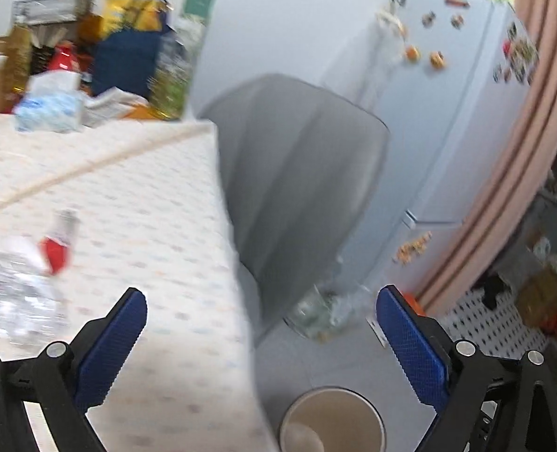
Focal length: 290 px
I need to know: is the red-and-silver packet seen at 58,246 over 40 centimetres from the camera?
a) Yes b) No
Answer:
b)
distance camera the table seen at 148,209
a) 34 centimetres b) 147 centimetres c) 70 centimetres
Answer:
a)
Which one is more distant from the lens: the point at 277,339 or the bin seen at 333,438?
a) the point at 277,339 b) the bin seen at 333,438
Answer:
a)
